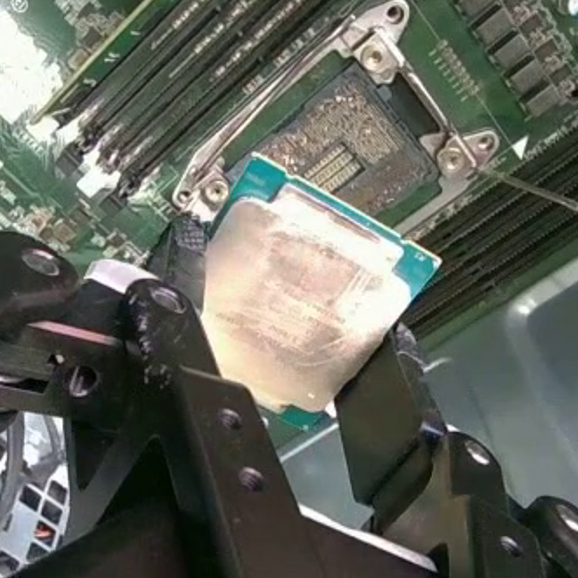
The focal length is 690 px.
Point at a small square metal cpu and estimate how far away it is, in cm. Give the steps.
Position in the image: (322, 286)
Edges: (207, 247), (377, 347)
Size in pixels = √((377 - 207)² + (347 - 247)²) = 197 px
Real size ≈ 4.2 cm
Depth = focal length × real size / size in pixels = 690 × 4.2 / 197 = 14.7 cm
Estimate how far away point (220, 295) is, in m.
0.142
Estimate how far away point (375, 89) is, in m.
0.230
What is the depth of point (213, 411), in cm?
8.7
